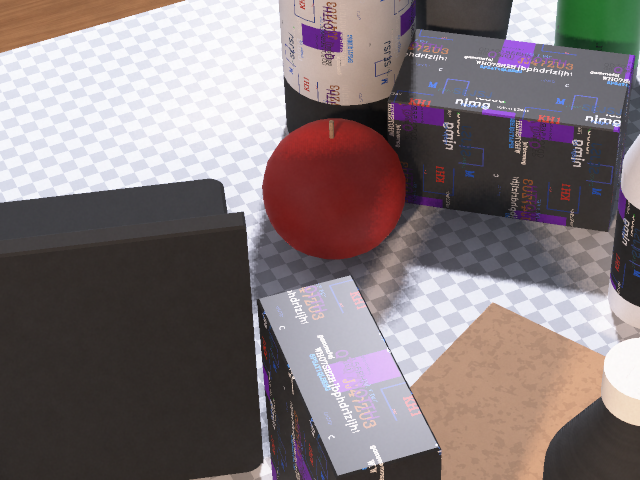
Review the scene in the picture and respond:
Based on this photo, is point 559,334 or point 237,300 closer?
point 237,300

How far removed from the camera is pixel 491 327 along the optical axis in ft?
2.598

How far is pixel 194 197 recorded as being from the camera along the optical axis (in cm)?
89.0

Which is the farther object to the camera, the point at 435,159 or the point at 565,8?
the point at 565,8

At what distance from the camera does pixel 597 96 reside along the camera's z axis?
849 mm

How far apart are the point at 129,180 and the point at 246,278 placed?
1.020 feet

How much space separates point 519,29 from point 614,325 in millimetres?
265

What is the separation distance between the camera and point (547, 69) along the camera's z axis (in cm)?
86.8

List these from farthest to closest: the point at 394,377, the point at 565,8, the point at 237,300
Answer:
the point at 565,8 > the point at 237,300 > the point at 394,377

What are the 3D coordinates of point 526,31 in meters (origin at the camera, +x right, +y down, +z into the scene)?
(0.130, -0.131, 1.017)

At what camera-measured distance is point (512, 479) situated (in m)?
0.721

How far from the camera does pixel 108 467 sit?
0.734 metres

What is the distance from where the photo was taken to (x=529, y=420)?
0.746 meters

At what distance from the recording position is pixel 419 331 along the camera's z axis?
0.823 m

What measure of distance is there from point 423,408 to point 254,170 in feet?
0.736

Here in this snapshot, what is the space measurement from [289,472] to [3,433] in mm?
137

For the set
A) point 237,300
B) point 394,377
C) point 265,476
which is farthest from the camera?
point 265,476

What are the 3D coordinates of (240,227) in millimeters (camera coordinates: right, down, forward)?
(-29, -5, 598)

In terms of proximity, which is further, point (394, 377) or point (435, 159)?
point (435, 159)

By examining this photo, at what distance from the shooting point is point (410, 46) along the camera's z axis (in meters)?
0.889

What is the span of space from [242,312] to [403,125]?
246 mm

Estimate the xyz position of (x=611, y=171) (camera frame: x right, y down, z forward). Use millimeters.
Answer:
(152, -36, 845)

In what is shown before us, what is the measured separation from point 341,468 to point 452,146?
34.3cm
